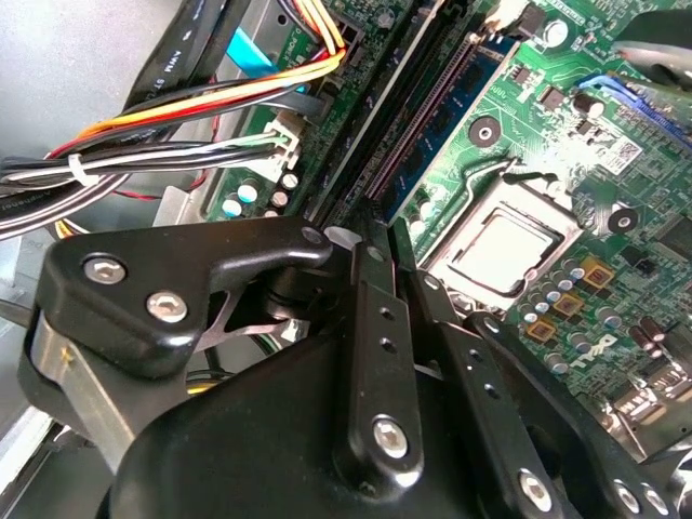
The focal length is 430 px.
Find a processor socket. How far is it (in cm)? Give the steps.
Position in the image: (498, 249)
Edge pixels: (459, 291), (546, 198)
Size in the image = sqrt((546 - 459)^2 + (291 - 198)^2) = 127 px
Physical size: about 5.4 cm
Depth = focal length * physical size / size in the image = 430 * 5.4 / 127 = 18.3 cm
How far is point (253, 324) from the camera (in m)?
0.115
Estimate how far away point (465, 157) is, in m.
0.168
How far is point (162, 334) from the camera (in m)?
0.069
